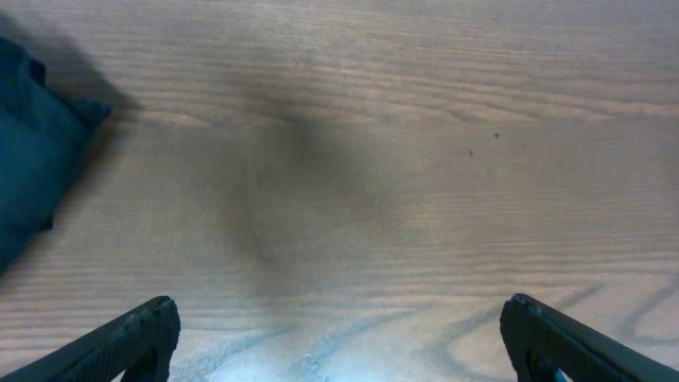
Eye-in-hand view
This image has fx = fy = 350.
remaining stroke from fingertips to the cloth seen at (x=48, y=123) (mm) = 136
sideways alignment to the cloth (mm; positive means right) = -181
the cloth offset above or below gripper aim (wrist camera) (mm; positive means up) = 17
